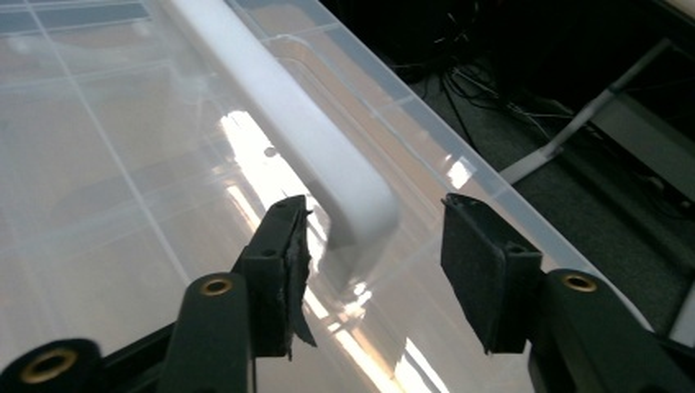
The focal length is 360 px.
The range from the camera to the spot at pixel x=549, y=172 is 1.48 m.
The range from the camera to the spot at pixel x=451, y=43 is 1.57 m.
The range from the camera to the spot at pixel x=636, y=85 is 1.30 m.
